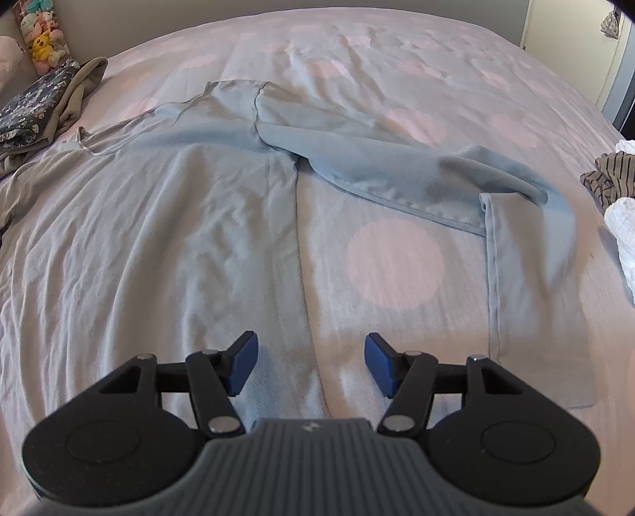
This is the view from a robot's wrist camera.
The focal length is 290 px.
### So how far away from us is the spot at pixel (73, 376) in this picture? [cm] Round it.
16 cm

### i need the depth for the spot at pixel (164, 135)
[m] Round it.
0.29 m

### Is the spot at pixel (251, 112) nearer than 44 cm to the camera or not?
Yes

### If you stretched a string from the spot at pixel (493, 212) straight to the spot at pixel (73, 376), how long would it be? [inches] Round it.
14 in

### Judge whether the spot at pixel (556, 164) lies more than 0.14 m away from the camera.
Yes

